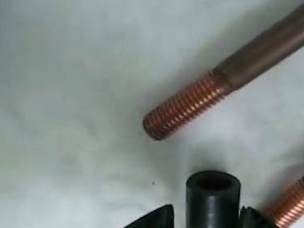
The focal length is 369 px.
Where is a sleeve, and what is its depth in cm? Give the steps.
Location: (212, 223)
Opposite edges: (186, 226), (238, 226)
Apparent size = 238 - 186 = 52 px
Actual size ~ 1.7 cm
Distance from the camera = focal length * actual size / apparent size = 369 * 1.7 / 52 = 12.1 cm
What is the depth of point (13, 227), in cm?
13.9
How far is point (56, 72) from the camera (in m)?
0.12
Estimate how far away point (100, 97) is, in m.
0.12
